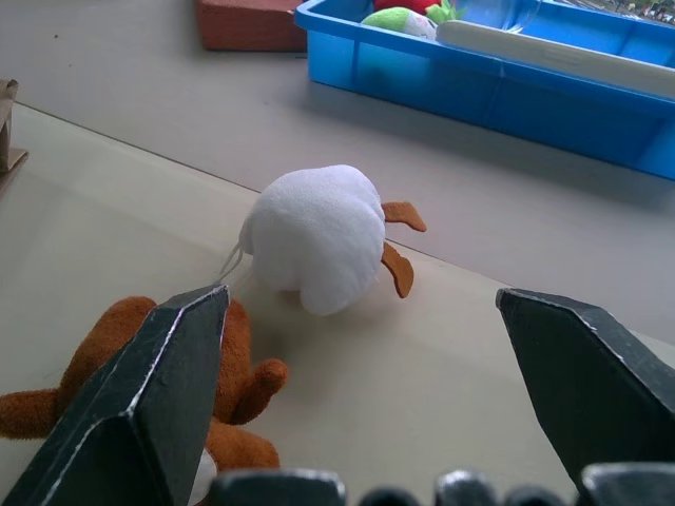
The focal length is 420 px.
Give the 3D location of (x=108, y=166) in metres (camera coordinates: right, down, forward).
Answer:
(-0.138, -0.053, 0.254)

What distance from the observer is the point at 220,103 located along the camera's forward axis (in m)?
0.32

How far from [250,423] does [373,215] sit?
0.10m

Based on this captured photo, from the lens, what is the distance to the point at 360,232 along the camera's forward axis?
17.7 cm

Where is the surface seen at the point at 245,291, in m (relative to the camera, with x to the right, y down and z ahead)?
(-0.040, 0.018, 0.189)

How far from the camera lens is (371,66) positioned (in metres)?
0.33

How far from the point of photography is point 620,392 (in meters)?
0.06

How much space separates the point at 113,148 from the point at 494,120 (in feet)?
0.91

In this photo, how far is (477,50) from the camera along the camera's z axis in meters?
0.30

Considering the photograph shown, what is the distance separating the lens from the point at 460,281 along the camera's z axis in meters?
0.21

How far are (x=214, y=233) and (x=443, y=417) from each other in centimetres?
14.2

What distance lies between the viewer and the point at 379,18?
35.8 cm

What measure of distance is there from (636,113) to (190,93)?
32.8cm

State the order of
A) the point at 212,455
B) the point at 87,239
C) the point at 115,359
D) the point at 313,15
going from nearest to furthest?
1. the point at 115,359
2. the point at 212,455
3. the point at 87,239
4. the point at 313,15

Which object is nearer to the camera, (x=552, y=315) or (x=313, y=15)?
(x=552, y=315)

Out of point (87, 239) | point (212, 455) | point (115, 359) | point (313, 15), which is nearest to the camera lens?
point (115, 359)

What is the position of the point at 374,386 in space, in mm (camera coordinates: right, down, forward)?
(17, 54, 166)

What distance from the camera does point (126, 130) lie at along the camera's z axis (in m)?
0.28

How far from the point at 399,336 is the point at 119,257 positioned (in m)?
0.14

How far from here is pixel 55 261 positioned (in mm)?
200

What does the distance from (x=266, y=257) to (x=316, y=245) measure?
25 mm

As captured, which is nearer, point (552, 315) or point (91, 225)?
point (552, 315)

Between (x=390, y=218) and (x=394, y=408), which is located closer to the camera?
(x=394, y=408)
